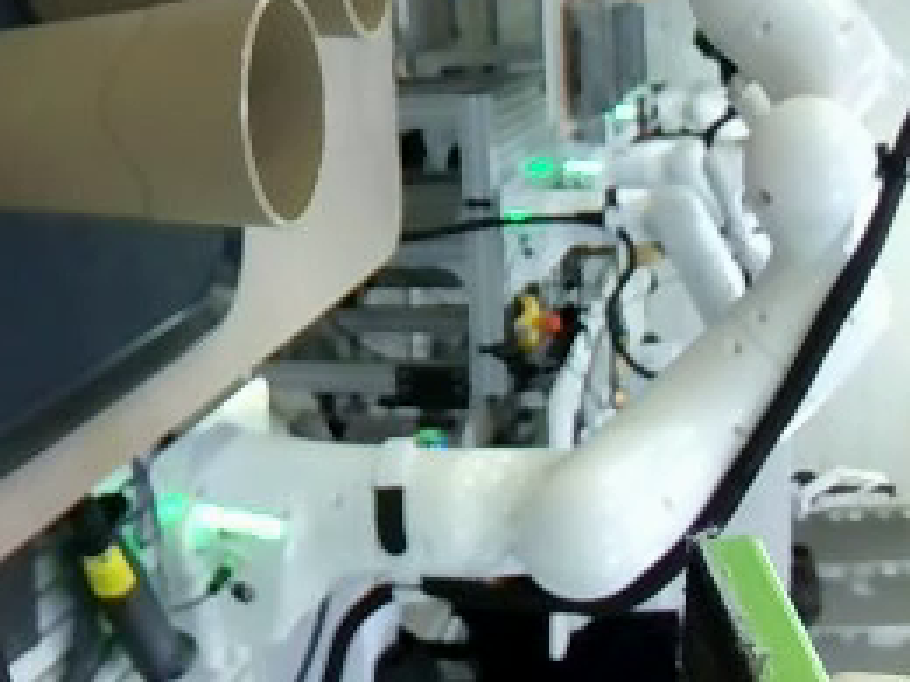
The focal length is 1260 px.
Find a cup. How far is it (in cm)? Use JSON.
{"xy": [183, 110], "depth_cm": 42.1}
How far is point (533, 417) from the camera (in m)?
2.681
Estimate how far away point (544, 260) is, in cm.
253.2
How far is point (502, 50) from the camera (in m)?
3.140
